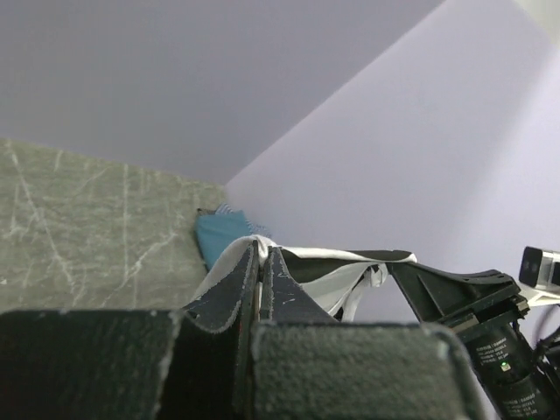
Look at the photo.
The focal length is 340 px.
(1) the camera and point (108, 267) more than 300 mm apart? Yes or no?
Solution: yes
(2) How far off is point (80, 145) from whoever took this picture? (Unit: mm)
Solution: 728 mm
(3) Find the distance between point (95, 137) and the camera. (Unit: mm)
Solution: 730 mm
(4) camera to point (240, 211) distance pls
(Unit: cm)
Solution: 97.0 cm
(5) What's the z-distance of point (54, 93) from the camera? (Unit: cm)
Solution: 60.2 cm
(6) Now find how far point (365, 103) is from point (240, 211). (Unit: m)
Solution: 0.443 m
